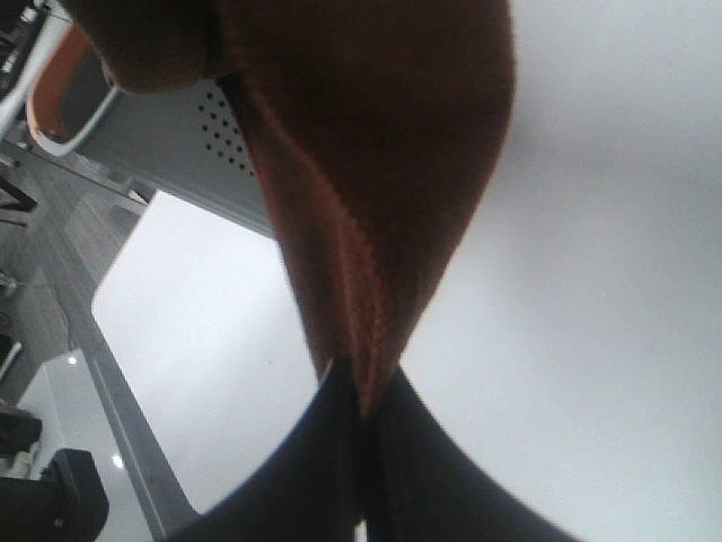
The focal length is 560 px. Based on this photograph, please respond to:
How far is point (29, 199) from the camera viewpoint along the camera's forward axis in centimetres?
272.3

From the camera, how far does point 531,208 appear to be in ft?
1.013

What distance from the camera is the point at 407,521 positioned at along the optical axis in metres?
0.064

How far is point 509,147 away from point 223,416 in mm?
276

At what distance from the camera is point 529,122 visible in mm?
327

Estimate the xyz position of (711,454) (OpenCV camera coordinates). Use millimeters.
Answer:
(141, 82, 230)

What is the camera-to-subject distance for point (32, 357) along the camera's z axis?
2577 millimetres

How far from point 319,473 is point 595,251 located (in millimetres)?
242

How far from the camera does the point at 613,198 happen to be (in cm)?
28.5

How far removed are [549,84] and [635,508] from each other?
0.223 meters

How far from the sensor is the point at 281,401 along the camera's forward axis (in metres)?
0.386

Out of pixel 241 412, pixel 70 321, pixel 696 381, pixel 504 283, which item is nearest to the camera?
pixel 696 381

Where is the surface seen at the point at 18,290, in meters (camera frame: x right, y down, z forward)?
(-1.759, 0.201, 2.927)

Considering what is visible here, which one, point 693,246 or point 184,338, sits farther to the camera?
point 184,338

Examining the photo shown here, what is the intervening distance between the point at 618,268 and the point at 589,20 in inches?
5.91

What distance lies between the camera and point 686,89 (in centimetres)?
28.1

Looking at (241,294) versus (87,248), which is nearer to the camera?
(241,294)

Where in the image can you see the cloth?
[372,148]
